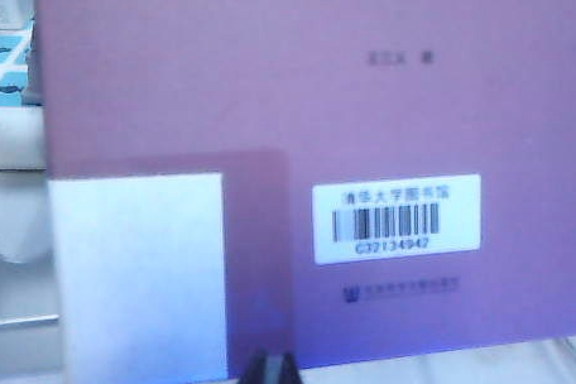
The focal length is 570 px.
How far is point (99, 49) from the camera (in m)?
0.12
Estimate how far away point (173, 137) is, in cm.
12.3
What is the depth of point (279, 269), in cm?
13.1
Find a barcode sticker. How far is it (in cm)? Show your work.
Position in the image: (397, 220)
Opposite edges: (315, 225), (478, 213)
Apparent size = sqrt((478 - 315)^2 + (225 - 213)^2) = 163 px
Physical size: about 4.1 cm
Distance from the camera = focal length * physical size / apparent size = 570 * 4.1 / 163 = 14.3 cm
